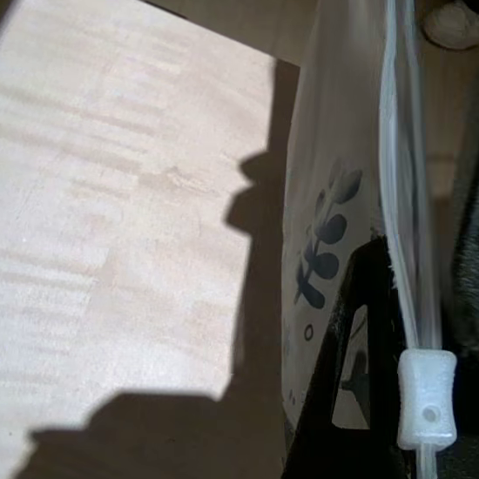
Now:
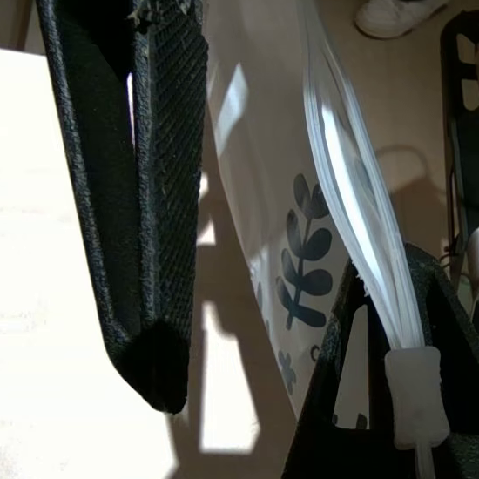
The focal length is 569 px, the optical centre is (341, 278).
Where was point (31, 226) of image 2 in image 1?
[114, 182]
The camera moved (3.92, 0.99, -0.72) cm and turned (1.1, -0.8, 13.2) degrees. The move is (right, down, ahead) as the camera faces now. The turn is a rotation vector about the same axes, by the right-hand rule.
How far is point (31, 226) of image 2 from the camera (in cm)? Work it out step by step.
Match in image 1: (114, 182)
Lens distortion: small
With the camera's turn undone = (114, 182) rotated by (-1.1, 0.8, -13.2) degrees = (109, 247)
Shift in x = 109 − 31 = 78 px
Pixels from centre = 109 − 341 = -232 px
Depth = (focal length × move right − pixels from centre × move ahead) / shift = (569 × 3.92 − (-232) × (-0.72)) / 78 = (2230.48 − 167.04) / 78 = 2063.44 / 78 = 26.5 cm
